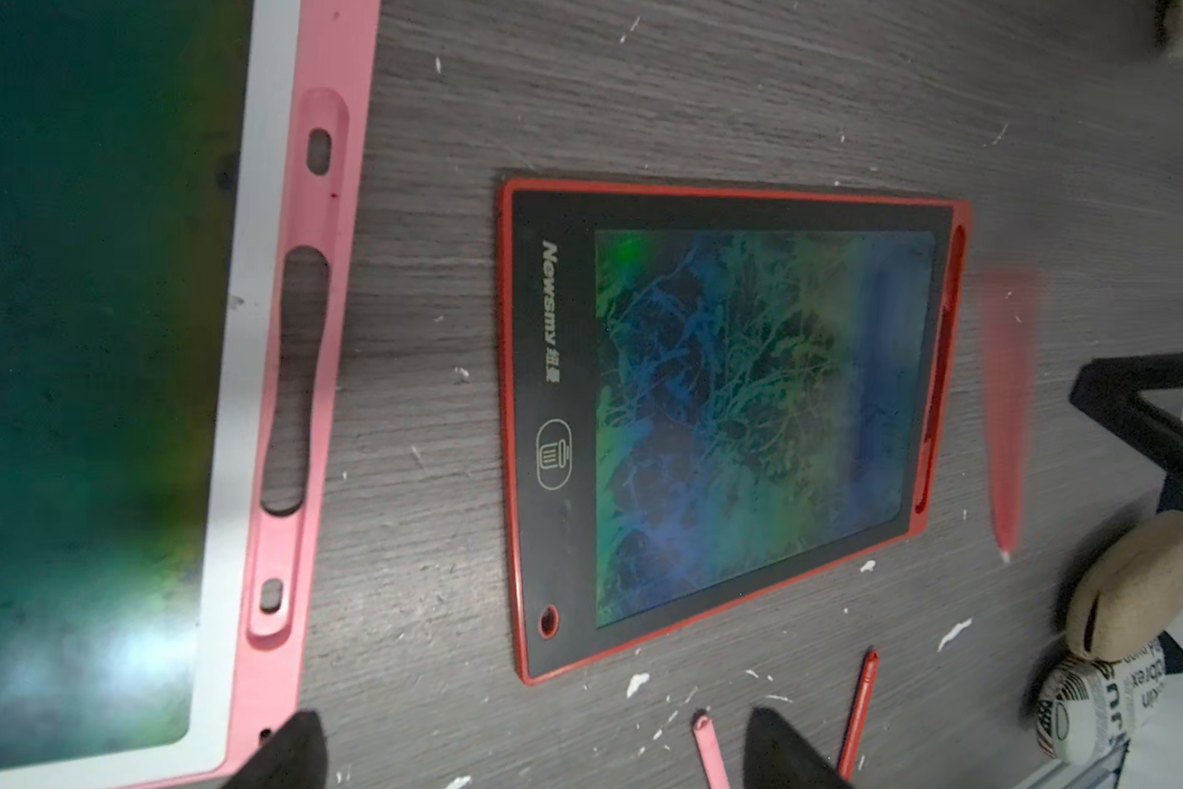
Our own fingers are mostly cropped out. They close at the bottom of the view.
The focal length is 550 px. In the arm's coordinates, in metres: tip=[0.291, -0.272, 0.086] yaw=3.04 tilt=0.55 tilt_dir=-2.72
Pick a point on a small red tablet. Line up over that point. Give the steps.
Small red tablet: pixel (731, 328)
Spot straight below the gripper: (401, 583)
Offset right in the image ~ 0.115 m
Offset up in the image ~ 0.064 m
Image right, in the arm's axes = (cos(yaw), sin(yaw)) = (cos(3.04), sin(3.04)) = (-0.995, 0.101)
Image up, in the arm's axes = (-sin(yaw), cos(yaw)) = (-0.101, -0.995)
Move = offset right * image right + offset up * image up = 0.115 * (-0.995, 0.101) + 0.064 * (-0.101, -0.995) = (-0.121, -0.052) m
Target = tip + move = (0.291, -0.272) + (-0.121, -0.052) = (0.170, -0.324) m
Length of the move = sqrt((-0.121)**2 + (-0.052)**2) = 0.132 m
Lined up before the move (within 0.02 m)? 0.132 >= 0.02, so no
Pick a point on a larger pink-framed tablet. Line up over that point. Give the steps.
Larger pink-framed tablet: pixel (17, 214)
Spot straight below the gripper: (401, 583)
Offset right in the image ~ -0.070 m
Offset up in the image ~ 0.086 m
Image right, in the arm's axes = (cos(yaw), sin(yaw)) = (cos(3.04), sin(3.04)) = (-0.995, 0.101)
Image up, in the arm's axes = (-sin(yaw), cos(yaw)) = (-0.101, -0.995)
Move = offset right * image right + offset up * image up = -0.070 * (-0.995, 0.101) + 0.086 * (-0.101, -0.995) = (0.061, -0.093) m
Target = tip + move = (0.291, -0.272) + (0.061, -0.093) = (0.352, -0.365) m
Length of the move = sqrt(0.061**2 + (-0.093)**2) = 0.111 m
Lined up before the move (within 0.02 m)? 0.111 >= 0.02, so no
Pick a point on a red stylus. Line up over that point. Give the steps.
Red stylus: pixel (868, 670)
Spot straight below the gripper: (401, 583)
Offset right in the image ~ 0.233 m
Offset up in the image ~ -0.097 m
Image right, in the arm's axes = (cos(yaw), sin(yaw)) = (cos(3.04), sin(3.04)) = (-0.995, 0.101)
Image up, in the arm's axes = (-sin(yaw), cos(yaw)) = (-0.101, -0.995)
Move = offset right * image right + offset up * image up = 0.233 * (-0.995, 0.101) + (-0.097) * (-0.101, -0.995) = (-0.222, 0.120) m
Target = tip + move = (0.291, -0.272) + (-0.222, 0.120) = (0.069, -0.152) m
Length of the move = sqrt((-0.222)**2 + 0.120**2) = 0.252 m
Lined up before the move (within 0.02 m)? 0.252 >= 0.02, so no
